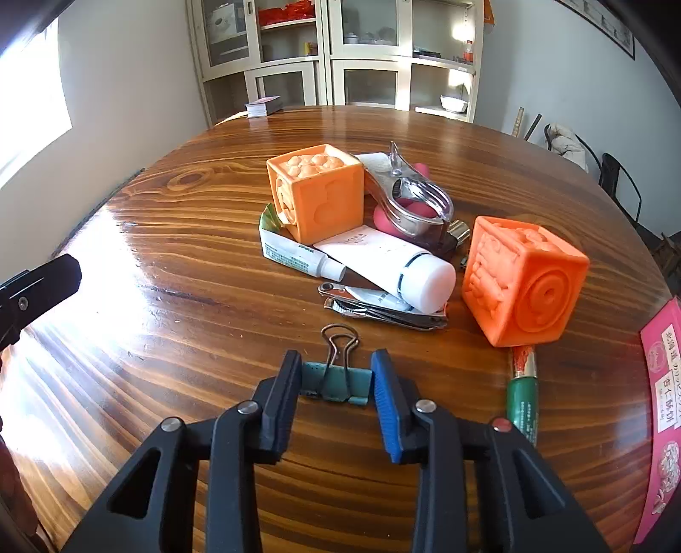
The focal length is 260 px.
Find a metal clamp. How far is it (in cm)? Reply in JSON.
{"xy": [408, 200], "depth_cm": 17.0}
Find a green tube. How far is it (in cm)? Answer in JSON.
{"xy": [522, 394], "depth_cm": 9.7}
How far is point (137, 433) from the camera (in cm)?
10.2
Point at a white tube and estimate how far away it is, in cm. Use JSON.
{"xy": [396, 266], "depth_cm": 12.8}
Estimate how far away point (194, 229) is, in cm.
21.7
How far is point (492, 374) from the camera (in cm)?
12.2
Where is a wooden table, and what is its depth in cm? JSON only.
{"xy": [178, 238], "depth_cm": 21.0}
